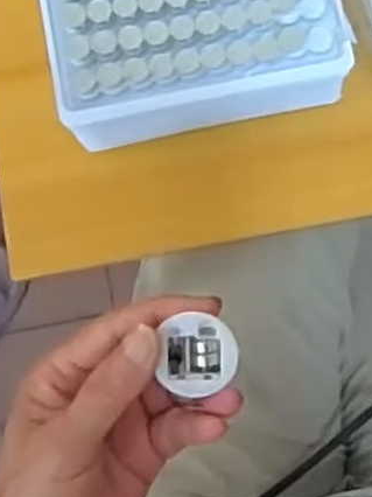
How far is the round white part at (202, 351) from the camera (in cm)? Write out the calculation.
Edge pixels: (193, 311), (193, 401)
Actual size ≈ 3.5 cm
Size in the image = 401 − 311 = 90 px
Focal length ≈ 850 px
Depth = focal length × actual size / size in the image = 850 × 3.5 / 90 = 33.1 cm
